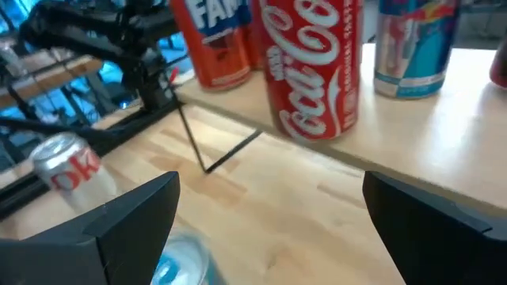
So how far away from us is the red Coca-Cola can at (306, 28) in this picture?
A) 28 centimeters B) 14 centimeters
B
The red Coca-Cola can at (306, 28) - right of the hand or not?
A) Yes B) No
A
Give the depth of the Red Bull can at (417, 22) relative to the camera.
A) 10 centimeters B) 17 centimeters C) 53 centimeters D) 30 centimeters
B
Alignment to the Red Bull can at (417, 22), two components please: lateral and vertical.
A) 10 centimeters left / 7 centimeters up B) 10 centimeters left / 7 centimeters down C) 10 centimeters right / 7 centimeters down D) 10 centimeters right / 7 centimeters up
D
Compute the lateral displacement of the Diet Coke can at (69, 169) from the center of the fingertips.
A) 25 centimeters left B) 25 centimeters right
A
how far is the Diet Coke can at (69, 169) in front of gripper along the direction its pointing
A) 19 centimeters B) 12 centimeters C) 7 centimeters
A
In the wrist-mounted camera's picture, how far above or below the tool's aim does the red Coca-Cola can at (306, 28) appear?
A) 6 centimeters down B) 6 centimeters up
B
